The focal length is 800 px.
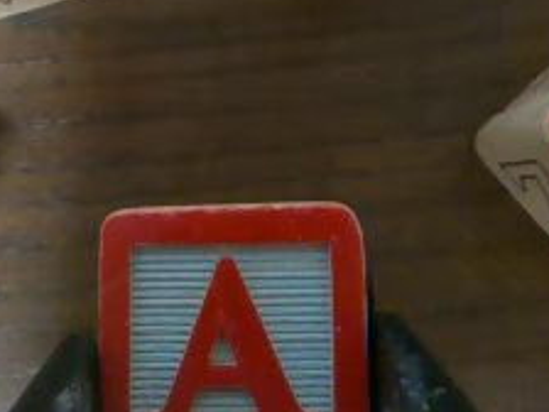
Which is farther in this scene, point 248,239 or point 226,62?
point 226,62

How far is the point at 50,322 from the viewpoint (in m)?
0.120

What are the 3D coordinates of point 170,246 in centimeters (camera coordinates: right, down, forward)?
(-1.2, 0.4, 9.0)

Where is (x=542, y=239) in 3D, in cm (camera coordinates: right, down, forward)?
(4.0, 0.5, 12.3)

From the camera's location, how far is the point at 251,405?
0.091 metres

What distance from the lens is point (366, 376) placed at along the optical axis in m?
0.092

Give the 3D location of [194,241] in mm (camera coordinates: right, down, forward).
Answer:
(-9, 4, 91)

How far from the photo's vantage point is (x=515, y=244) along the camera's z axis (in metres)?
0.122

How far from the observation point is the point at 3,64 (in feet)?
0.391

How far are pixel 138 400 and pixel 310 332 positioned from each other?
21mm

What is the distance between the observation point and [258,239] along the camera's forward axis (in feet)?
0.299

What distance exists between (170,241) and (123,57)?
0.136 ft

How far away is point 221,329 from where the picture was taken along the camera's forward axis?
9.1 cm

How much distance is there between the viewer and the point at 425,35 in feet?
0.400

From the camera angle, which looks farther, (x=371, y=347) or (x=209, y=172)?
(x=209, y=172)

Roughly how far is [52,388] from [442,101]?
0.236ft

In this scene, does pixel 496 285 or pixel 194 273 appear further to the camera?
pixel 496 285

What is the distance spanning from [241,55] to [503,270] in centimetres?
5.1

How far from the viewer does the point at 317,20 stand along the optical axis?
0.121 m

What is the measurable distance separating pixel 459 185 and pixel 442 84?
15 millimetres
